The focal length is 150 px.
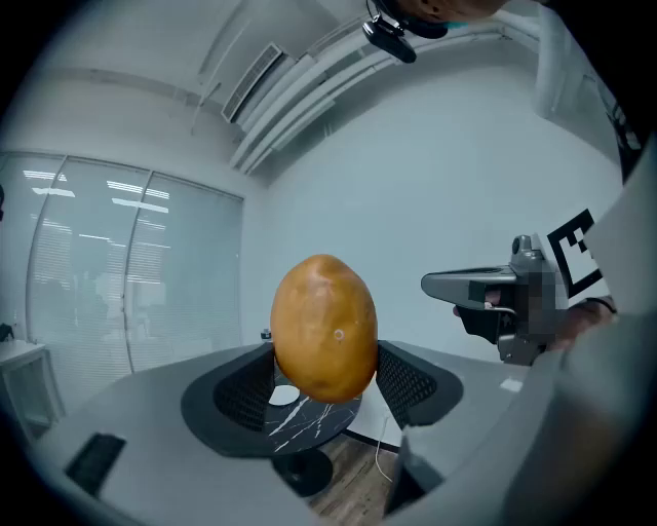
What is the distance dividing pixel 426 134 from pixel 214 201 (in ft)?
6.524

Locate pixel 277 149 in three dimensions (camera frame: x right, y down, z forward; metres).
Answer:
(-0.582, -1.304, 1.491)

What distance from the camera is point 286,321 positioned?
0.075m

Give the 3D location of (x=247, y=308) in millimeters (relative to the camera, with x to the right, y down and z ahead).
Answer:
(-857, 483, 1504)

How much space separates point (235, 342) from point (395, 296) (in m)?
1.562

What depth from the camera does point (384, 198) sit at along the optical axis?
2.880 ft

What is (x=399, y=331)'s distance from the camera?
2.429 ft

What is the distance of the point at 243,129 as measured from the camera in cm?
117.7

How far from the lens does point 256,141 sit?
1349 millimetres

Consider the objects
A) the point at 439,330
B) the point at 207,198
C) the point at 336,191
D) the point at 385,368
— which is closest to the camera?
the point at 385,368

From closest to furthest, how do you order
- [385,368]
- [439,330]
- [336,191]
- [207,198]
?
1. [385,368]
2. [439,330]
3. [336,191]
4. [207,198]

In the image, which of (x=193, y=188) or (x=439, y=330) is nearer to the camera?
(x=439, y=330)

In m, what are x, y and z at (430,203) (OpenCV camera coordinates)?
(0.540, -0.315, 0.706)

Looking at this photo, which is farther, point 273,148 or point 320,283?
point 273,148

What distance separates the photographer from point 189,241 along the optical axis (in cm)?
116.8

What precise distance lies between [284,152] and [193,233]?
1.515 m

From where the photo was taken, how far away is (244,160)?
1.539 metres

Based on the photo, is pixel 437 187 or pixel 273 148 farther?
pixel 273 148

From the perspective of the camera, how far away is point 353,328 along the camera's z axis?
7.0cm

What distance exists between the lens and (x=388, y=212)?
0.857 metres

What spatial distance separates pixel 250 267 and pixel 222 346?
876 millimetres

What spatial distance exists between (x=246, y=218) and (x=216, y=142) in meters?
1.115

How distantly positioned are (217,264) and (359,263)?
4.500ft
